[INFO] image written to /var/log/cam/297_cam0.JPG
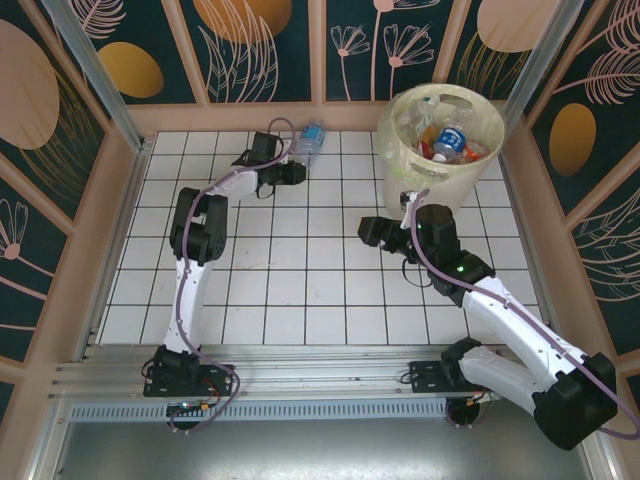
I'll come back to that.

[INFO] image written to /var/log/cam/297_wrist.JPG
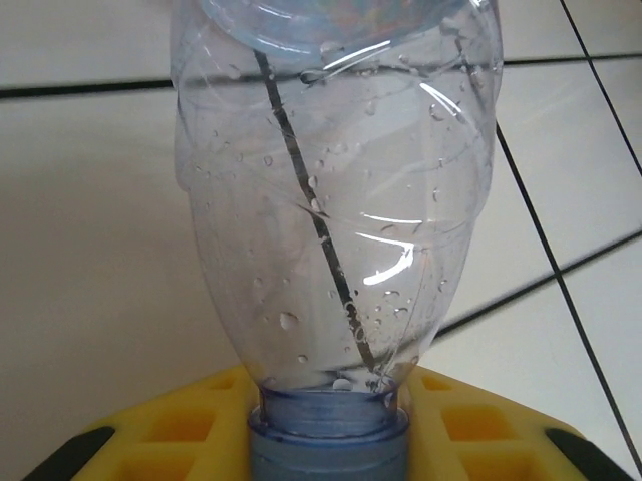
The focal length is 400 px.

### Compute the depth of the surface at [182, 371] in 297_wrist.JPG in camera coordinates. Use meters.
Around 0.100 m.

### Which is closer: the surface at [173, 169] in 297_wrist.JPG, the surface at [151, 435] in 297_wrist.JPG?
The surface at [151, 435] in 297_wrist.JPG.

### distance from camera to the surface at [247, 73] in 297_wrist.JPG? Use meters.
Around 0.133 m.

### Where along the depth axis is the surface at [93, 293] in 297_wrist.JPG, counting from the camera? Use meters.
Around 0.096 m.

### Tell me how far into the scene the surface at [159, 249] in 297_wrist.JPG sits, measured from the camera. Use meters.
Around 0.105 m.

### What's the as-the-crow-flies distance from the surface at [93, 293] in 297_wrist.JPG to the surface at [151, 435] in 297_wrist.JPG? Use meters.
Around 0.047 m.

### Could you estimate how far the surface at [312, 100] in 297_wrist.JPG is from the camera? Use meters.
Around 0.146 m.

